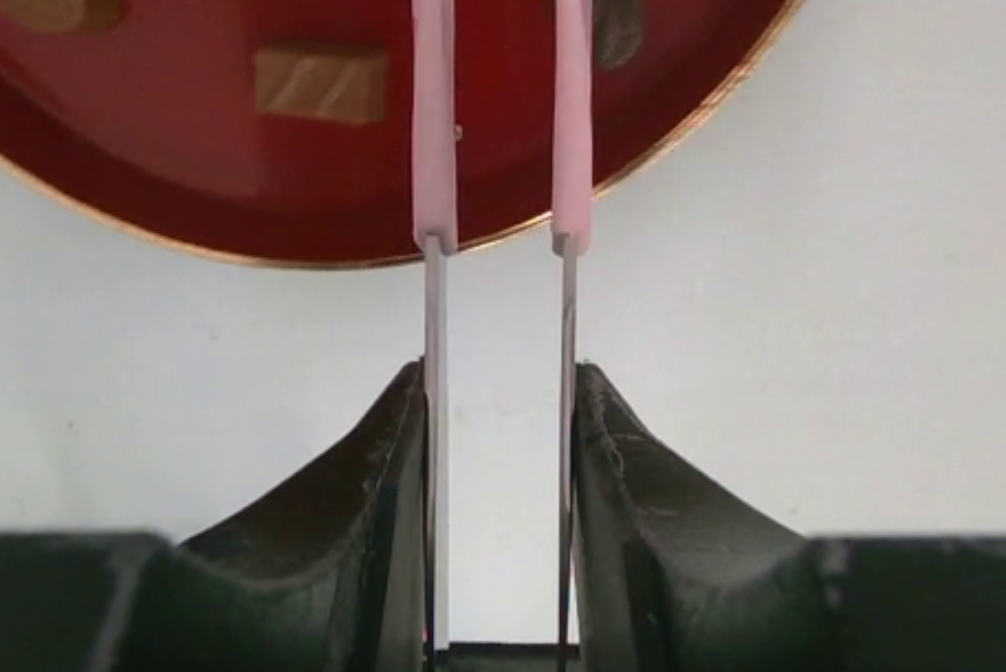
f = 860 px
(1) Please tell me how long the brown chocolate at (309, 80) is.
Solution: About 3.5 cm
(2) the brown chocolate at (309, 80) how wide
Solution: About 2.1 cm
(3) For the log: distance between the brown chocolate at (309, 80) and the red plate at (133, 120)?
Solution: About 6.5 cm
